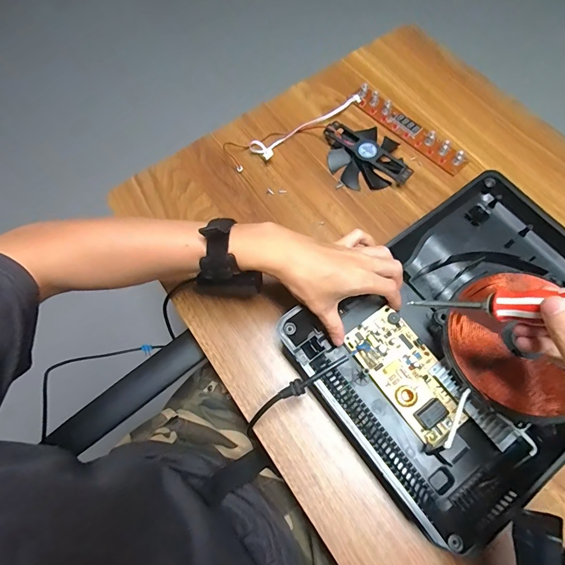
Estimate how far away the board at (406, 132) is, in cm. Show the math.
Edge pixels: (358, 89), (464, 167)
Actual span: about 19.8 cm
Span in the image = sqrt((464 - 358)^2 + (167 - 89)^2) = 132 px
Focal length: about 380 px
Distance = focal length * actual span / span in the image = 380 * 19.8 / 132 = 57.0 cm
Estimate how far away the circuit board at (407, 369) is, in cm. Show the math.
Edge pixels: (363, 320), (450, 429)
Actual span: about 15.1 cm
Span in the image = sqrt((450 - 363)^2 + (429 - 320)^2) = 139 px
Distance = focal length * actual span / span in the image = 380 * 15.1 / 139 = 41.3 cm
